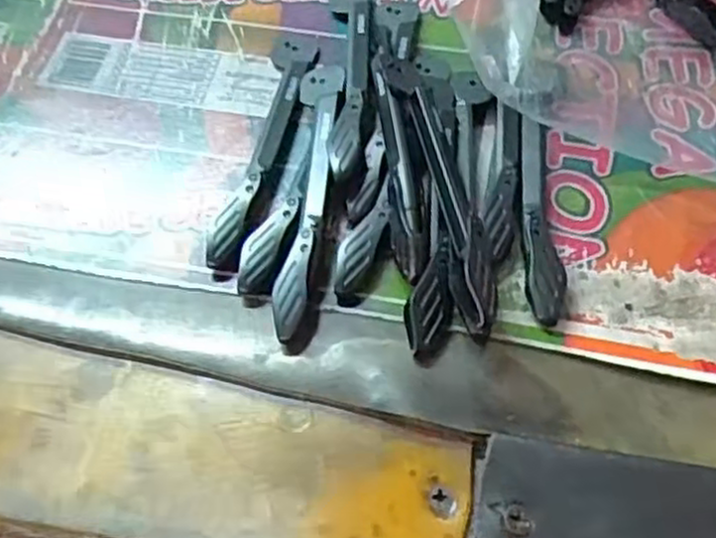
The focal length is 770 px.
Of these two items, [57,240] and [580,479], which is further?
[57,240]

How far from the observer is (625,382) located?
223 mm

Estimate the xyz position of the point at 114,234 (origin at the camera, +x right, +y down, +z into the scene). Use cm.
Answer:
(-8.2, -1.2, 25.9)

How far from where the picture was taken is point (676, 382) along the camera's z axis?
8.76 inches

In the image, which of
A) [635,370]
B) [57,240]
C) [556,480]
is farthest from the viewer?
[57,240]

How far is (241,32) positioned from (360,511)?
0.635 feet

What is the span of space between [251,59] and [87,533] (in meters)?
0.181

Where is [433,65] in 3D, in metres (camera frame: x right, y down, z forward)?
(0.029, -0.078, 0.291)

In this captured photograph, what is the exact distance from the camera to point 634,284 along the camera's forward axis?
0.241 meters

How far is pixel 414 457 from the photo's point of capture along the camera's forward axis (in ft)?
0.708

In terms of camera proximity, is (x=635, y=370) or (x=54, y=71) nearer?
(x=635, y=370)

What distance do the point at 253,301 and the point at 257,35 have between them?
121 mm

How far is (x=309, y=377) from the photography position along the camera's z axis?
226 millimetres

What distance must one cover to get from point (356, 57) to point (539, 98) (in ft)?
0.222

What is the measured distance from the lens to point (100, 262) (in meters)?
0.252

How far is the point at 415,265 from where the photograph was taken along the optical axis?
0.761 feet

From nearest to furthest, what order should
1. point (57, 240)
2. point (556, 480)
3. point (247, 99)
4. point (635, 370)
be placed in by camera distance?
point (556, 480)
point (635, 370)
point (57, 240)
point (247, 99)

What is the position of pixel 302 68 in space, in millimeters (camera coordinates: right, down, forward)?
(-21, -75, 288)

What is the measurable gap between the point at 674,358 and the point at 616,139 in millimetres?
85

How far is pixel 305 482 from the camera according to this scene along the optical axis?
21.3 centimetres

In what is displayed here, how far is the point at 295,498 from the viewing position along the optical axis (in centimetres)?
21.1

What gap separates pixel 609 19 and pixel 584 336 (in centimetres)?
14.2
